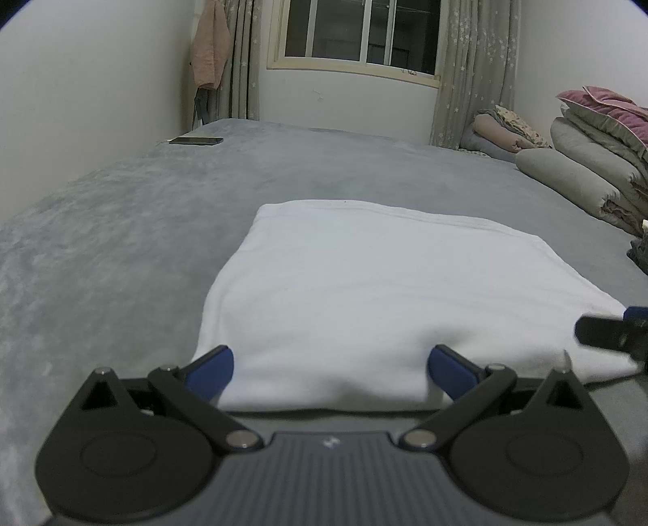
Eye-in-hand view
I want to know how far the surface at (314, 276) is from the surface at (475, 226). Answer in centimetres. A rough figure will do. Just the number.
22
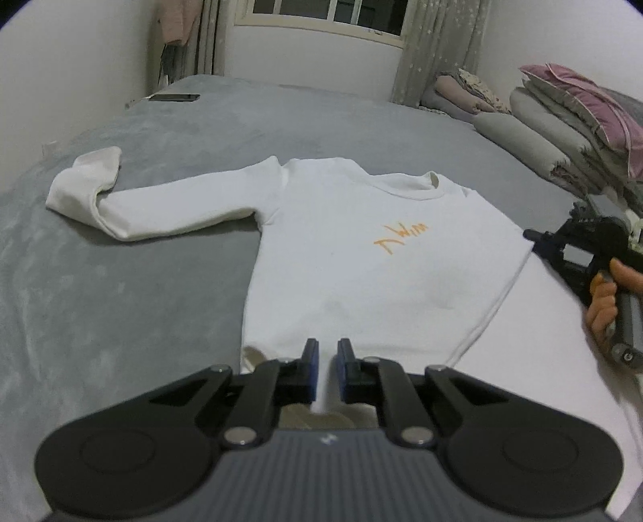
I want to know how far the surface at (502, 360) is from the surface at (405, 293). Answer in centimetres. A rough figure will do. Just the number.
9
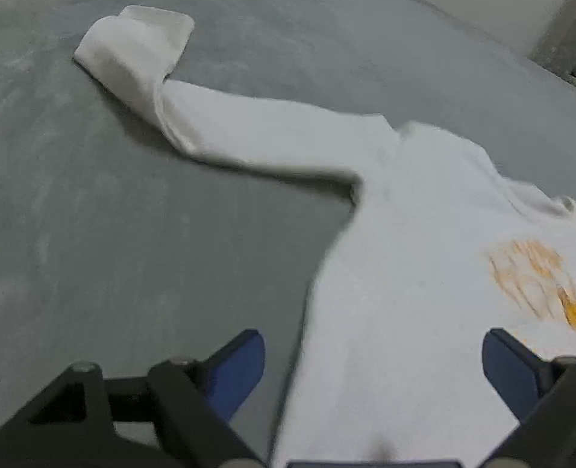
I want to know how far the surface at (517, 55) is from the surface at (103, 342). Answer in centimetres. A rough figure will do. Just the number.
142
